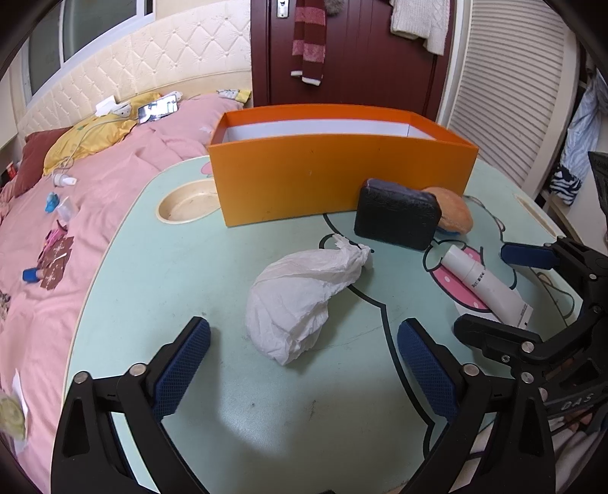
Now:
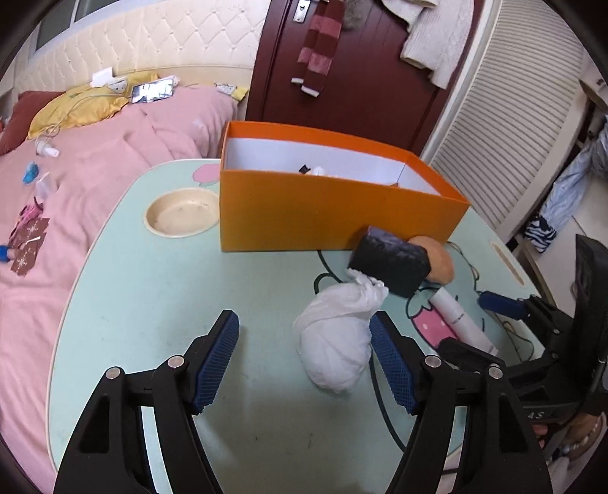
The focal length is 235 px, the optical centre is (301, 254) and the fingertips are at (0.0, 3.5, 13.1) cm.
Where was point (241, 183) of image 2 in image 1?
[229, 155]
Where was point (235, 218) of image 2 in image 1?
[232, 192]
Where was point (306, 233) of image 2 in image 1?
[306, 197]
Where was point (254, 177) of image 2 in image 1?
[239, 147]
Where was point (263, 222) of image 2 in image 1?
[259, 191]
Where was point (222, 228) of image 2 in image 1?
[222, 205]
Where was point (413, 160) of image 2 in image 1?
[415, 119]
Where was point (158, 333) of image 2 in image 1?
[162, 309]
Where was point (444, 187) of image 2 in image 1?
[447, 135]
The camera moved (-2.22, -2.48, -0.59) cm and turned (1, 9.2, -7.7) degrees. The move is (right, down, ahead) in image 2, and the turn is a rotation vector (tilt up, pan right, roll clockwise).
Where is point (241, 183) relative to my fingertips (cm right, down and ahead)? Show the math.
Match in image 1: (229, 155)
Lens distortion: too large to triangulate
Estimated depth ≈ 13.1 cm
Right of the camera ≈ -3.5 cm
Down from the camera ≈ -4.2 cm
Offset = (right, down, depth) − fingertips = (-3.5, -4.2, 13.1) − (0.0, 3.5, 13.1) = (-3.5, -7.7, 0.0) cm
Between the fingers? no
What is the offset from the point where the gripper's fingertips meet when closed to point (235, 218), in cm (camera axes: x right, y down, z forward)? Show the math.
Match in image 1: (232, 192)
Lens distortion: too large to triangulate
Estimated depth ≈ 14.9 cm
Right of the camera ≈ -4.4 cm
Down from the camera ≈ -2.4 cm
Offset = (right, down, depth) − fingertips = (-4.4, -2.4, 14.9) − (0.0, 3.5, 13.1) = (-4.4, -5.9, 1.8) cm
Between the fingers? no
